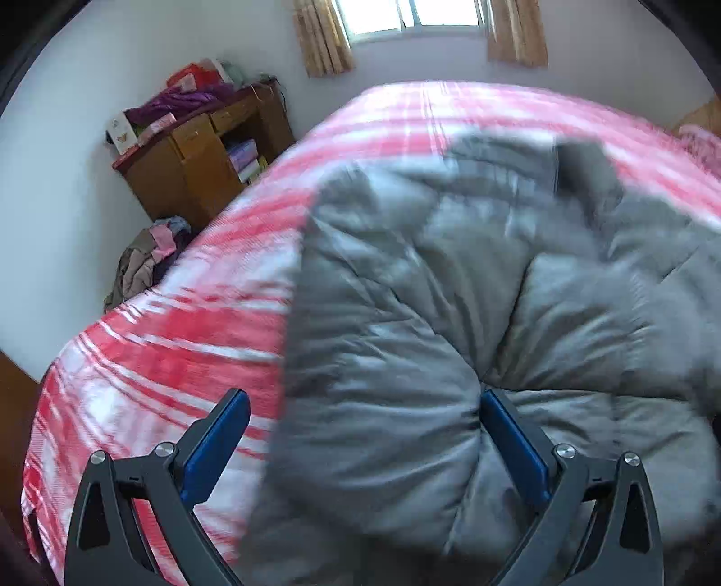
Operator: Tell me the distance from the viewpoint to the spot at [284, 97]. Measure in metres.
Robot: Somewhere near 1.577 metres.
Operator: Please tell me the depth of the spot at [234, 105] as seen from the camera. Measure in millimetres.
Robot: Roughly 1183 millimetres.
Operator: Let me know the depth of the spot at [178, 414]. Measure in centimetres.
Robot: About 15.5 centimetres from the camera.
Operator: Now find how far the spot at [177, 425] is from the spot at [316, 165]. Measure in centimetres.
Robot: roughly 35.9 centimetres
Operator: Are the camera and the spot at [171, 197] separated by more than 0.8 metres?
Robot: Yes.
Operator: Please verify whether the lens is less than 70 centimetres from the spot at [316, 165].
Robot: Yes.
